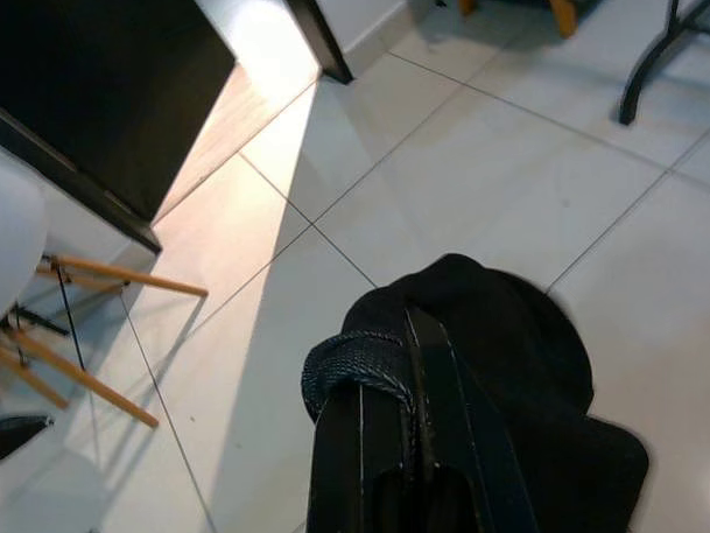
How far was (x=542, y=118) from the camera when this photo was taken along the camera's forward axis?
1.02 m

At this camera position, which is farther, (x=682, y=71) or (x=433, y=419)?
(x=682, y=71)

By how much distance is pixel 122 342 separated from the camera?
1.25 metres

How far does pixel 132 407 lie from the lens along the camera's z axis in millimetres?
1042

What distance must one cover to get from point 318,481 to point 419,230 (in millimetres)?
962

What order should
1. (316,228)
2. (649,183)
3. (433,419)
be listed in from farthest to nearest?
(316,228) > (649,183) > (433,419)

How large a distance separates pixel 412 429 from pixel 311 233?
3.572 feet

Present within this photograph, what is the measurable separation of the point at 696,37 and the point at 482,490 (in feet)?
4.02

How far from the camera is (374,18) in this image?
1.28 m

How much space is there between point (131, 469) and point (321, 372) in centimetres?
116.8

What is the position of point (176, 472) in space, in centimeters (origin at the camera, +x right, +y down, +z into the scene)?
(-37.4, 43.2, 99.0)

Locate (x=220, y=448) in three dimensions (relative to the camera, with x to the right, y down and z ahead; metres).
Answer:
(-0.278, 0.375, 0.976)

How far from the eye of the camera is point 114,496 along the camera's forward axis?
102.5 cm

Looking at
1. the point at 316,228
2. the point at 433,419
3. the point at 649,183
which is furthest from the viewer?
the point at 316,228

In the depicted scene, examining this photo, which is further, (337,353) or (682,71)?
(682,71)

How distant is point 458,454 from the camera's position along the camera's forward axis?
0.07 m

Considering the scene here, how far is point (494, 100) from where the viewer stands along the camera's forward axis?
110.1cm

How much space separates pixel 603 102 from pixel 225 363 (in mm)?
993

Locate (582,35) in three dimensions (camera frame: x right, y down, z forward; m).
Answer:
(0.528, -0.537, 1.082)

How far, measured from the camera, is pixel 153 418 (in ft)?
3.52

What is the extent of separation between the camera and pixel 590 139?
0.95 meters

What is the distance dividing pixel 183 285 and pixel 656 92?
1.12 metres
